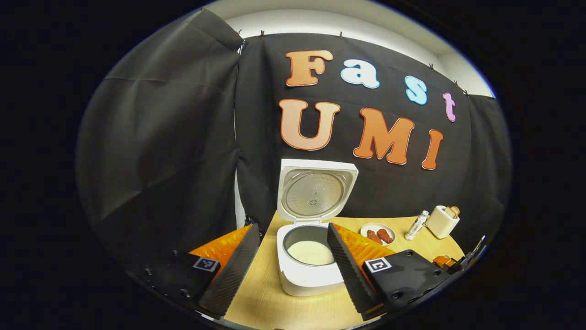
How far is the opened rice cooker near 311,261 from me, looking through this camera, in inches? Format: JSON
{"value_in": 15.8}
Depth estimate for the surface at 334,107, please. [inches] Format: JSON
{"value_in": 27.0}
I'm wondering how far the surface at 279,153 is from the surface at 334,107. [inches] Format: JSON
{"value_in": 16.8}
What's the depth of the surface at 279,153 in this frame, in inches? Format: JSON
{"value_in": 33.5}
Work out whether the surface at 365,170 or the surface at 369,226 is the more distant one. Format: JSON
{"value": "surface at 365,170"}
The opened rice cooker near 311,261 to the surface at 227,115, how far, in inches? Format: JSON
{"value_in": 34.7}
Along the viewing direction, how far away is the surface at 227,115, in inches? Format: JSON
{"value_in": 28.5}
Tell me if the surface at 341,110 is beyond 14 inches from the camera. Format: JSON
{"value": true}
